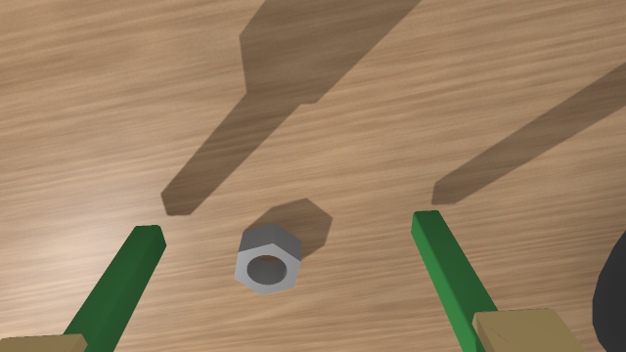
Q: Say the depth of the point at [529, 147].
(A) 0.134 m
(B) 0.065 m
A: A
Q: Checking: how far is the nut at [268, 271] from my camera right now?
(A) 0.072 m
(B) 0.155 m
A: B
Q: I'm wondering how far the nut at [268, 271] is from the point at [459, 37].
(A) 0.039 m
(B) 0.056 m
(C) 0.082 m
(D) 0.118 m
A: D
Q: Hey, which is nearer the camera, the point at [459, 37] or the point at [199, 260]?
(A) the point at [199, 260]
(B) the point at [459, 37]
A: B
Q: Estimate how far the point at [526, 225] lies from the point at [397, 54] in the physical scene.
(A) 0.181 m
(B) 0.098 m
(C) 0.053 m
A: B
Q: What's the length of the vector from the point at [529, 147] to the point at [199, 260]?
(A) 0.283 m
(B) 0.146 m
A: B
